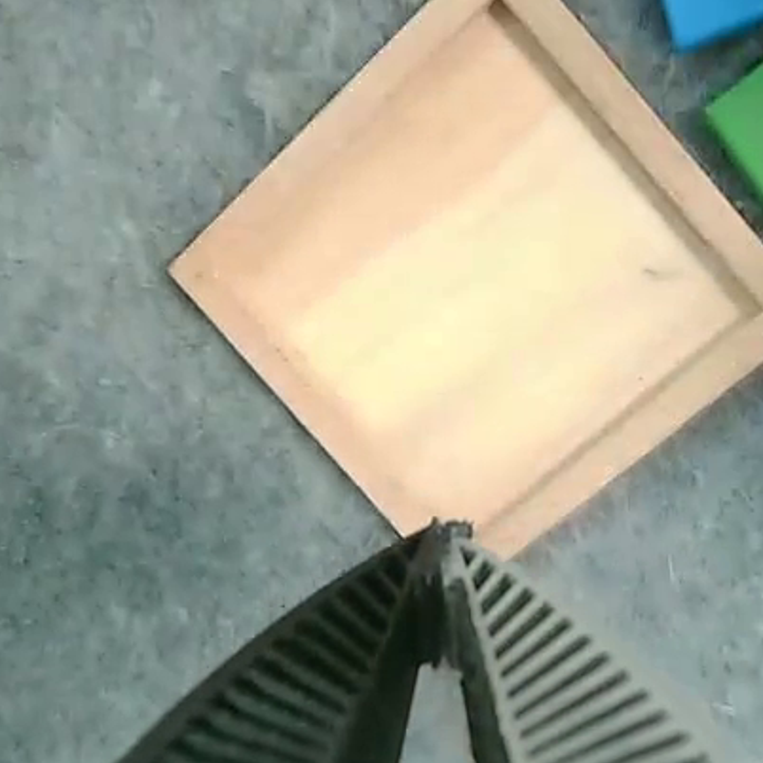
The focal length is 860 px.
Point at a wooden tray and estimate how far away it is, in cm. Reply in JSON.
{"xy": [486, 272], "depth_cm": 22.5}
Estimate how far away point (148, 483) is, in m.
0.25
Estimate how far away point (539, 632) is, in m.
0.10
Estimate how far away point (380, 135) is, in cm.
22.2
